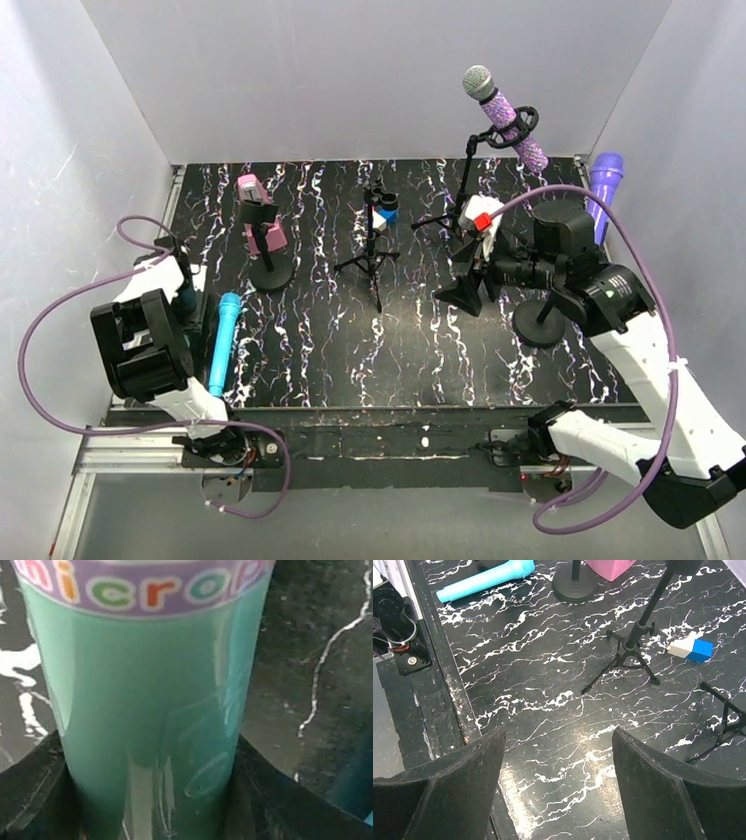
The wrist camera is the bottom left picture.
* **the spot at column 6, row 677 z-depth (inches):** 7
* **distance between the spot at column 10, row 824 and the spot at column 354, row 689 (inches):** 4
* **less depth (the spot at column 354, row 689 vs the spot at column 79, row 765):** spot at column 79, row 765
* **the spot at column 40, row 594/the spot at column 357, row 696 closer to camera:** spot at column 40, row 594
